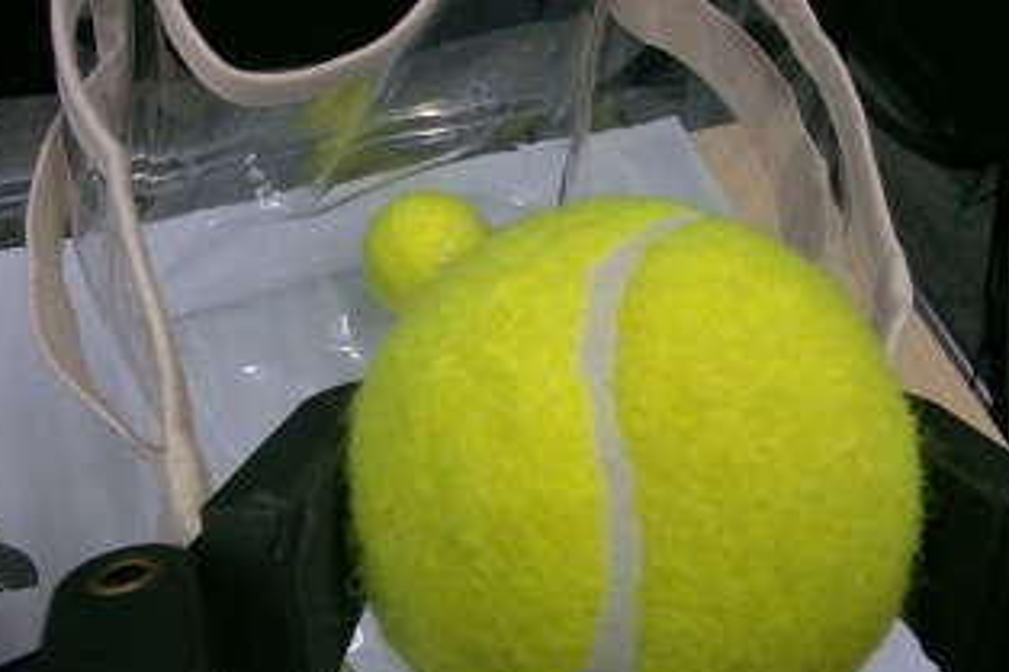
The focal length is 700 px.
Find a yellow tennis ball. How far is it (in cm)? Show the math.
Location: (425, 229)
Edge pixels: (370, 279), (458, 199)
Apparent span = √((458 − 370)² + (279 − 199)²) = 119 px
Physical span ≈ 5.8 cm
Depth = focal length × physical span ÷ apparent span = 700 × 5.8 ÷ 119 = 34.1 cm
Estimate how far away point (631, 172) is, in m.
0.447
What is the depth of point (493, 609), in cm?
6.2
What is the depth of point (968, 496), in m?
0.074
